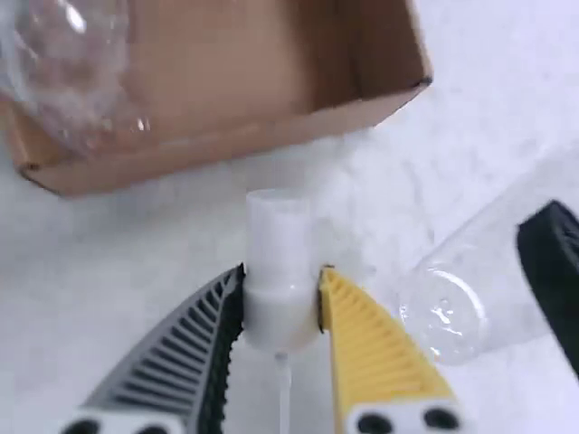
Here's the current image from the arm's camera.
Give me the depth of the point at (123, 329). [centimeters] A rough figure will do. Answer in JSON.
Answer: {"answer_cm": 17}
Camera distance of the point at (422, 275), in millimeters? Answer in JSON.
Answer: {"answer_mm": 210}
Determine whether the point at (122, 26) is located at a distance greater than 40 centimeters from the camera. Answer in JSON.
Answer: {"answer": false}
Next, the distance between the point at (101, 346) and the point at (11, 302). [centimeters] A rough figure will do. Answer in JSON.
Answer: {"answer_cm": 4}
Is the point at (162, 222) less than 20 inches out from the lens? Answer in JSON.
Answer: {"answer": true}
